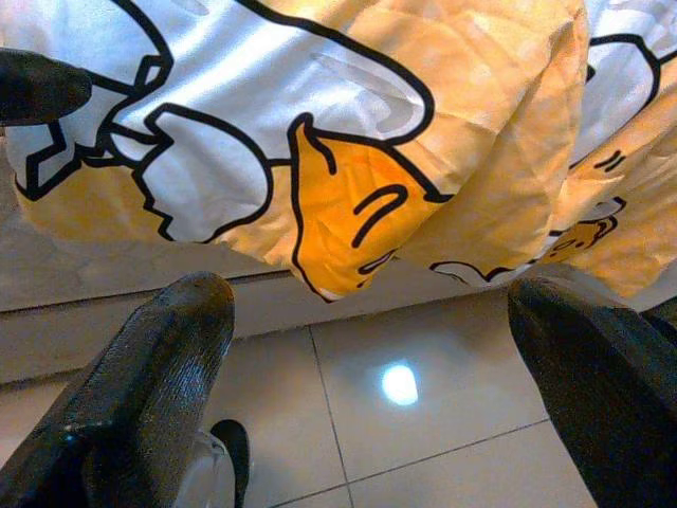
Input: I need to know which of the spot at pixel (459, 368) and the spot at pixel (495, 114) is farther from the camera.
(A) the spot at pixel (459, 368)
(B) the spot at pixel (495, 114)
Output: A
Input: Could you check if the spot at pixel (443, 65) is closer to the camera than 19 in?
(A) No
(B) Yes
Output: B
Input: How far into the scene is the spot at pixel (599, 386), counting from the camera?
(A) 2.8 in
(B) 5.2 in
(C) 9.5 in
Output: A
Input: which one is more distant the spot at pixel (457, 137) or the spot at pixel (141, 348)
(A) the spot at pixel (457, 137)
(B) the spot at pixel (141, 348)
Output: A
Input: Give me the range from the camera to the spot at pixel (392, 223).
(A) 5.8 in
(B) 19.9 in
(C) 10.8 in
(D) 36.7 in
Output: C
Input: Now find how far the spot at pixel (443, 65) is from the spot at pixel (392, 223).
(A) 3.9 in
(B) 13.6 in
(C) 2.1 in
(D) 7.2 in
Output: A
